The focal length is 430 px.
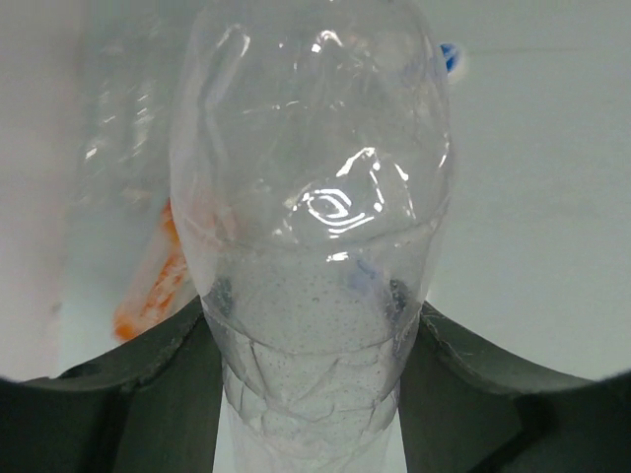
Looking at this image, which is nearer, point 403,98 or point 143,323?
point 403,98

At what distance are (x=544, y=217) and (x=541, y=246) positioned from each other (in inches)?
0.83

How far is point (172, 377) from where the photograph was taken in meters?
0.079

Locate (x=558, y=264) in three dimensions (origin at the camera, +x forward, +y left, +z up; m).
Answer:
(0.291, -0.169, -0.019)

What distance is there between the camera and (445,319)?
0.102 m

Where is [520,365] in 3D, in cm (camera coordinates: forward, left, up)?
(7.7, -3.7, -2.4)

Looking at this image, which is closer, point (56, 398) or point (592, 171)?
point (56, 398)

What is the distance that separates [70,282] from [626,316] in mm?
640

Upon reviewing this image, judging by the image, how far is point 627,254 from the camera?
0.271 meters

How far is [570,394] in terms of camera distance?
4.2 cm

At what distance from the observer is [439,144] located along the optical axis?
1.106 feet

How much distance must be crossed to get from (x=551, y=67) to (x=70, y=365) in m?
0.667

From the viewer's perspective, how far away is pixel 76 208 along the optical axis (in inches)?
23.35

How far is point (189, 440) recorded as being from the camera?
90 millimetres

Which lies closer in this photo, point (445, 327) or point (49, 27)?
point (445, 327)

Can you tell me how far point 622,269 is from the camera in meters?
0.272

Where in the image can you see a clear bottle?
[314, 197]

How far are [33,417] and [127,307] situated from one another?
16.65 inches
